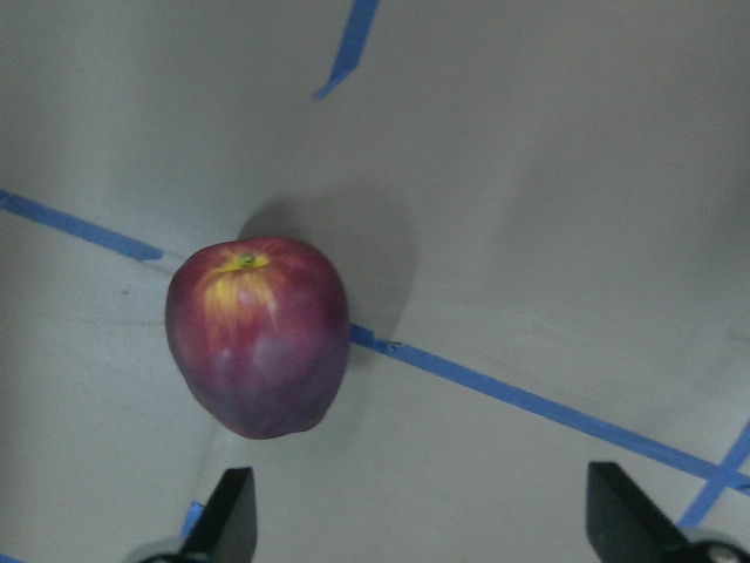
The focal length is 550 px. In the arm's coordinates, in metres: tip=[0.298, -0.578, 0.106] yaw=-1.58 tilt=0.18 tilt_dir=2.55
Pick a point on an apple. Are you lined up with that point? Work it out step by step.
Apple: pixel (256, 316)
Going straight down, the gripper lands at: (423, 339)
Gap right in the picture ≈ -0.063 m
Gap up in the picture ≈ 0.031 m
Picture right, in the arm's axes = (cos(yaw), sin(yaw)) = (cos(-1.58), sin(-1.58)) = (-0.009, -1.000)
Picture up, in the arm's axes = (-sin(yaw), cos(yaw)) = (1.000, -0.009)
Move = gap right × picture right + gap up × picture up = -0.063 × (-0.009, -1.000) + 0.031 × (1.000, -0.009) = (0.032, 0.063) m
New position = tip + move = (0.298, -0.578) + (0.032, 0.063) = (0.330, -0.515) m
Length of the move = √(0.032² + 0.063²) = 0.071 m
Lined up (within 0.02 m)? 0.071 ≥ 0.02, so no
